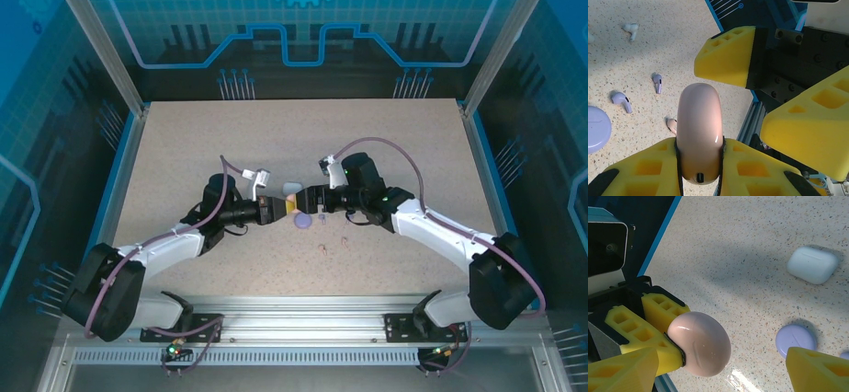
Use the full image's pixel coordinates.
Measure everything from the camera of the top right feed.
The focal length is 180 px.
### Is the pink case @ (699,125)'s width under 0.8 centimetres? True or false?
false

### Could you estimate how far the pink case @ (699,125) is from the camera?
The pink case @ (699,125) sits about 7.3 centimetres away.

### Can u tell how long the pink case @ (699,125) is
Somewhere around 4.3 centimetres.

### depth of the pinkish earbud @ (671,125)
Roughly 29.2 centimetres.

